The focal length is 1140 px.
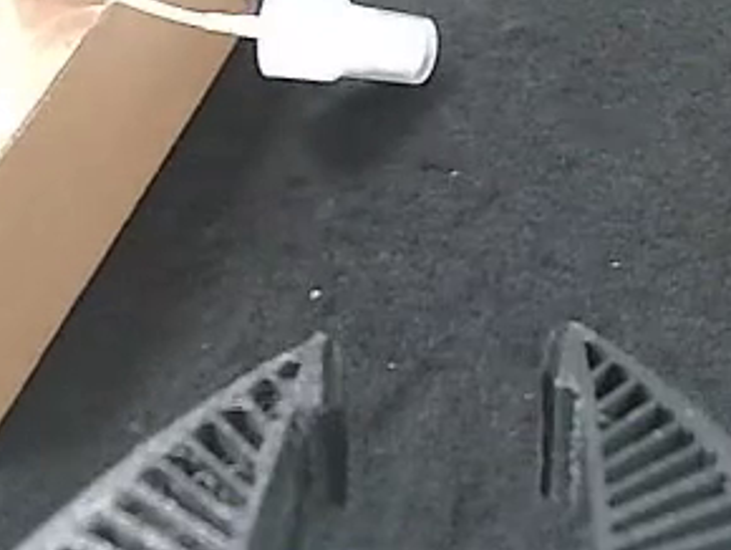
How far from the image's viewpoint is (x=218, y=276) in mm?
263

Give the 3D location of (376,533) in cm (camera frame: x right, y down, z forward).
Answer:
(0.2, 4.9, 22.1)

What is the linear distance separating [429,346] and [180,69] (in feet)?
0.35

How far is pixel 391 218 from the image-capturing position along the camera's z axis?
259mm

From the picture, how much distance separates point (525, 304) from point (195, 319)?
0.07m

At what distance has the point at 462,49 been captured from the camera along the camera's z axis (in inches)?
11.10

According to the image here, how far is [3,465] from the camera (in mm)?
250

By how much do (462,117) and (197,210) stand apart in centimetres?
6.7

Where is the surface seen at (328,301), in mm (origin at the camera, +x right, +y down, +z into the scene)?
(-8, 6, 251)

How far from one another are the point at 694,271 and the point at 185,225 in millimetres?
118

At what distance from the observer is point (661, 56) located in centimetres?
26.5

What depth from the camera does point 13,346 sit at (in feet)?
0.84

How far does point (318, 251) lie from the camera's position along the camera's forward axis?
10.19 inches

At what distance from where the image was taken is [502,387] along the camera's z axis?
23.0 centimetres

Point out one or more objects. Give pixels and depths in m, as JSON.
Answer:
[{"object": "cap", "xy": [344, 41], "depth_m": 0.271}, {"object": "box", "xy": [16, 266], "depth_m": 0.251}]
